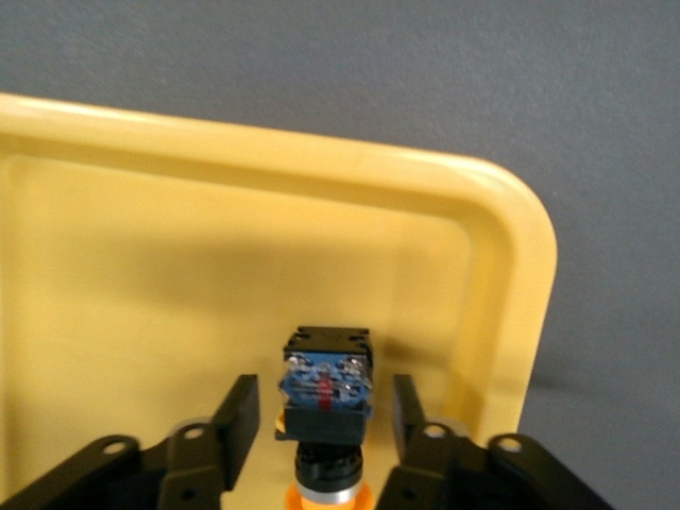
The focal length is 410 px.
How much distance separates the camera from the yellow tray at (159, 266) in metres? Just the number. 0.187
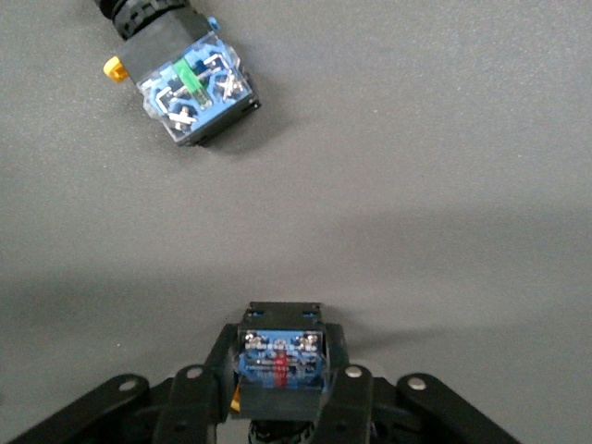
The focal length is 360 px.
How much distance separates the camera from the black button at (280, 361) in metres? Just the number. 0.139
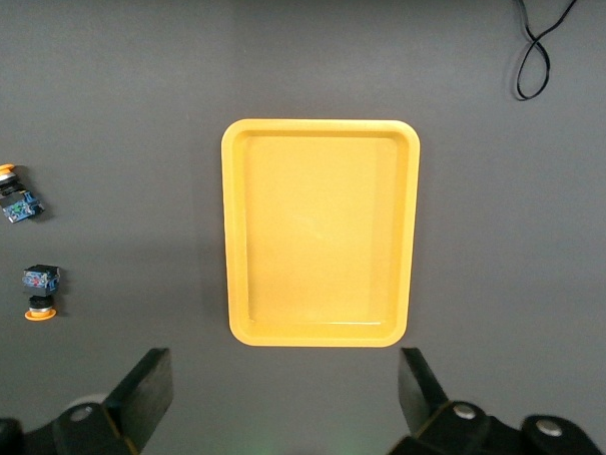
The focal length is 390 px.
How much distance separates the camera from the yellow tray at (321, 234) in metres? Just the number. 0.573
